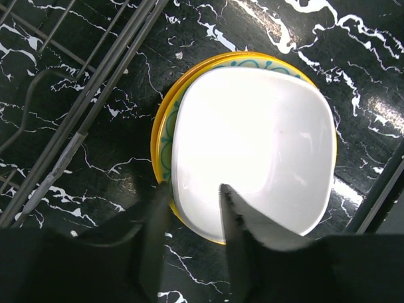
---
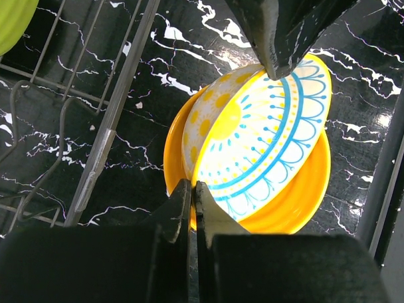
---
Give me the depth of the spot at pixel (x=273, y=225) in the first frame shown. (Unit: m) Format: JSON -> {"estimate_m": 0.085}
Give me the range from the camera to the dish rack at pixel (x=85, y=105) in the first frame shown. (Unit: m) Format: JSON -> {"estimate_m": 0.220}
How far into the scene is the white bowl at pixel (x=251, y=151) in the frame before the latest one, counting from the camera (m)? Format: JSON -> {"estimate_m": 0.164}
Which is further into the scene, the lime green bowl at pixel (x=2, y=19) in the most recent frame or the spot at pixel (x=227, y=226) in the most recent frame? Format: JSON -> {"estimate": "lime green bowl at pixel (x=2, y=19) in the most recent frame"}
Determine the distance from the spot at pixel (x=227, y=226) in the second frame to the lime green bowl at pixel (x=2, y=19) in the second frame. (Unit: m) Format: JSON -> {"estimate_m": 0.239}
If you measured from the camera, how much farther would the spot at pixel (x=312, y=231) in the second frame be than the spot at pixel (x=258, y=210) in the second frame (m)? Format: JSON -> {"estimate_m": 0.060}
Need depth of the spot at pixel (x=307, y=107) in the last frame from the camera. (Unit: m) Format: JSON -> {"estimate_m": 0.188}
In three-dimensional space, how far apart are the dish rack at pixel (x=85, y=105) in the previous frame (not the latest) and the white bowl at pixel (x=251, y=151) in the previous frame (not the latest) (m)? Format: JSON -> {"estimate_m": 0.148}
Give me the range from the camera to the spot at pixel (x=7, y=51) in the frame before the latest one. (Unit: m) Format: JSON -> {"estimate_m": 0.202}
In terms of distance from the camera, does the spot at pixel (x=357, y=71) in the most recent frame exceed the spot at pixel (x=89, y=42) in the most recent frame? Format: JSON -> {"estimate": true}
